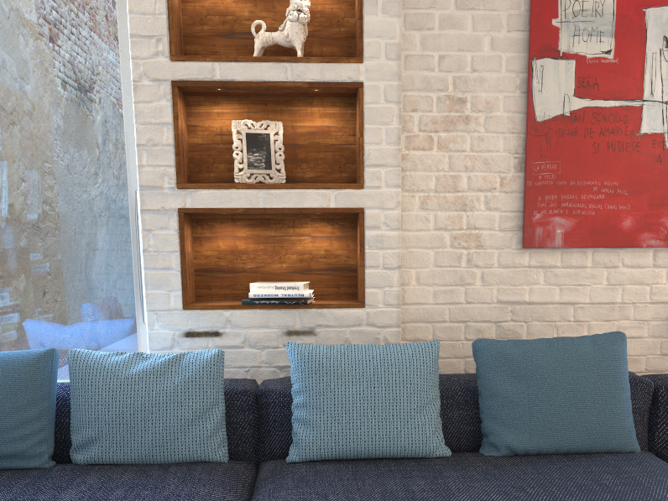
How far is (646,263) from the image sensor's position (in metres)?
2.99

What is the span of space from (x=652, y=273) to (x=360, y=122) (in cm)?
134

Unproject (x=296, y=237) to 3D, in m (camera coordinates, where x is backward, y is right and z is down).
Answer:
(-2.96, -0.15, -0.05)

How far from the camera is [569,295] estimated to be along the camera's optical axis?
298cm

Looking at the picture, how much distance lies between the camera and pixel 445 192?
2.97 meters

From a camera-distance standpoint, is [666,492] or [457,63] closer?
[666,492]

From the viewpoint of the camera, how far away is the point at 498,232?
9.76ft

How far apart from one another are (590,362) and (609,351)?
8 cm

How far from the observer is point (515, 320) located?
9.77 feet

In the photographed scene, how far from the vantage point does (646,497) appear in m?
1.91

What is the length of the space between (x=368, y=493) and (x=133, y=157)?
1.67 m

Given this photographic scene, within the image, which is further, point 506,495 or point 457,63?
point 457,63

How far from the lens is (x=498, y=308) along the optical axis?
2976mm

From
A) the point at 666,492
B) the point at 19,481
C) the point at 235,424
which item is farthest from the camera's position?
the point at 235,424

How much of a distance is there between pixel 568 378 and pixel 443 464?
518mm

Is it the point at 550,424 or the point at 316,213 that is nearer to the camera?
the point at 550,424

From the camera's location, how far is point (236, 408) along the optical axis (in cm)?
250

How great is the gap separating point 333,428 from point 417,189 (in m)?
1.09

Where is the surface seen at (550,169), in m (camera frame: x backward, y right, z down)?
(-2.95, 0.85, -0.31)

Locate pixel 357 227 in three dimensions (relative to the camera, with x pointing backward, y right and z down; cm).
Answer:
(-289, 9, -8)

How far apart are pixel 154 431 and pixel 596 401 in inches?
57.6

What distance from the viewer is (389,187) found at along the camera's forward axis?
279cm

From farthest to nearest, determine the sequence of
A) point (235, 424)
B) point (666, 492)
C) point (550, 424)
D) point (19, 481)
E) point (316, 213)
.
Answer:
point (316, 213)
point (235, 424)
point (550, 424)
point (19, 481)
point (666, 492)
